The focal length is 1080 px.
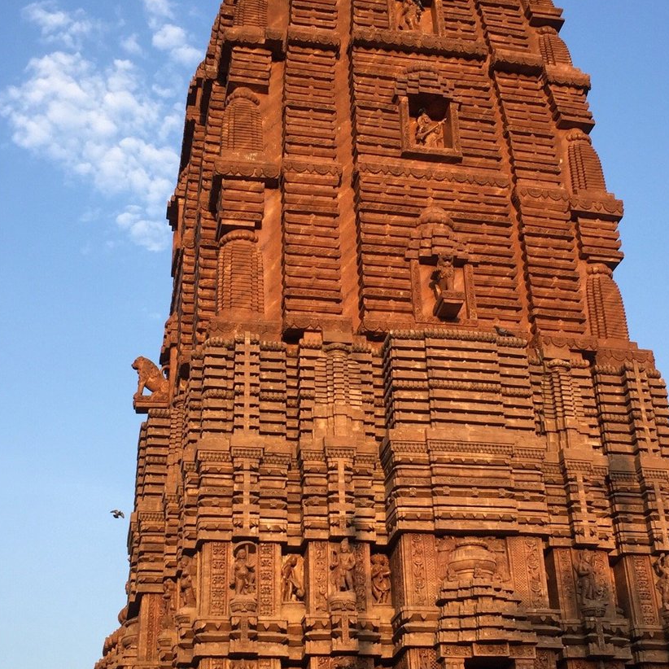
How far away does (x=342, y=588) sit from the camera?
16542 millimetres

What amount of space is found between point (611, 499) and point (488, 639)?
14.1ft

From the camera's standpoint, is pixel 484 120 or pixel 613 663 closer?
pixel 613 663

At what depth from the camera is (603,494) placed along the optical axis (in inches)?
727

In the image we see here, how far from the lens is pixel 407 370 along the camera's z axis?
60.0ft

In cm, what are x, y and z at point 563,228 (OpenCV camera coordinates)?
(459, -213, 2159)

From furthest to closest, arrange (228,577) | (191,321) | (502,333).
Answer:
(191,321) → (502,333) → (228,577)

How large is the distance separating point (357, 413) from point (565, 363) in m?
4.14

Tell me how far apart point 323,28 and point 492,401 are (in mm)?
9683

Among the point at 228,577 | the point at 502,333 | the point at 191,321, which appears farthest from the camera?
the point at 191,321

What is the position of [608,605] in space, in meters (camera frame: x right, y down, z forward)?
(4.43, 4.40, 17.28)

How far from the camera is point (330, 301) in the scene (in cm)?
1970

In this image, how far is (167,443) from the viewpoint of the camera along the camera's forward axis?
76.0 feet

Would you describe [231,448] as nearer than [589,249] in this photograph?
Yes

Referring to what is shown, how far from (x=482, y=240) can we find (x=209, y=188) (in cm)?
690

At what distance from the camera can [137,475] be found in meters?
23.6

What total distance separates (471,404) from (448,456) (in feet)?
3.90

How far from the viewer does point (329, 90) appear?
73.5ft

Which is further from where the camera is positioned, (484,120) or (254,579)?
(484,120)

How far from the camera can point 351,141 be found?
71.6 feet

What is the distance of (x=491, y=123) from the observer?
22.8m

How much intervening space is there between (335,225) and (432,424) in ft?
15.7

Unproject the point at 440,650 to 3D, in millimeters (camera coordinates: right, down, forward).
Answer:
(1550, 4615, 15607)
